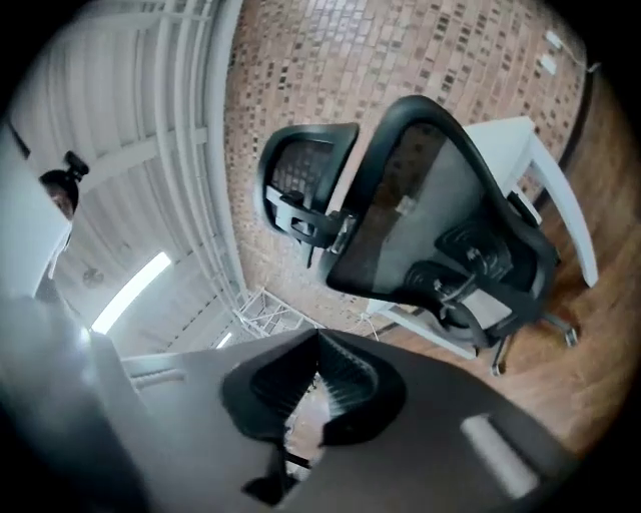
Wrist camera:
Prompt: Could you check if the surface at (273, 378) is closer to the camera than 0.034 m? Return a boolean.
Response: False

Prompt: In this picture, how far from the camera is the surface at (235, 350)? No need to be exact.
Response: Depth: 0.07 m.

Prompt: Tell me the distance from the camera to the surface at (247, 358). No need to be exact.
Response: About 0.06 m from the camera.

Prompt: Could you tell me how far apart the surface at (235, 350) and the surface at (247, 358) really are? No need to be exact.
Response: roughly 0.01 m

